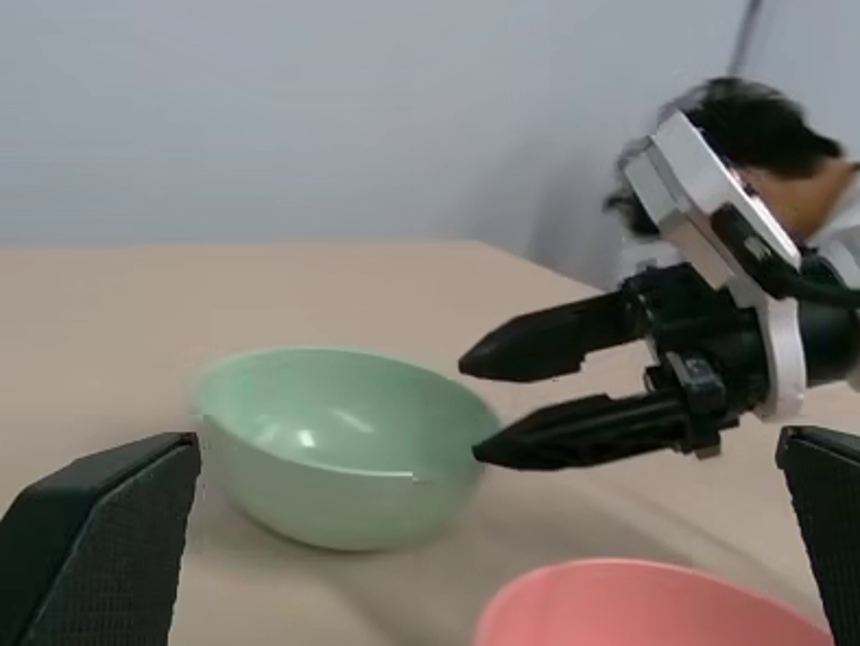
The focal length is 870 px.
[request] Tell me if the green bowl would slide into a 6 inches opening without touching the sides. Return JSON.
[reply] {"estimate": true}
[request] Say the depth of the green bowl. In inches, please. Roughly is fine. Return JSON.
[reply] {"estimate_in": 17}
